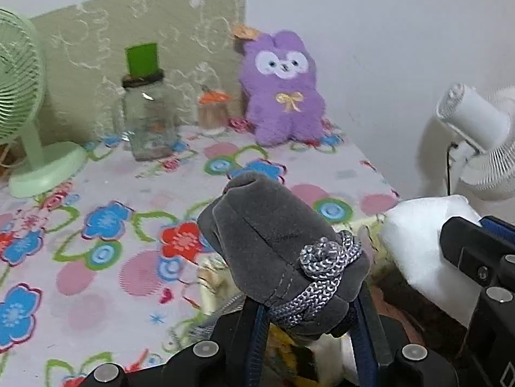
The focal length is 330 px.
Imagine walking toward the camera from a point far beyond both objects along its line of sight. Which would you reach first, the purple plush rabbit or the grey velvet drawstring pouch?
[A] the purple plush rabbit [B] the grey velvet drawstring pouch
[A]
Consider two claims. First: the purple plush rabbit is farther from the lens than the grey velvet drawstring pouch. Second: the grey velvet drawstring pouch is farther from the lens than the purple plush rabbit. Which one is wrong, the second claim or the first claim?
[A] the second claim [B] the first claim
[A]
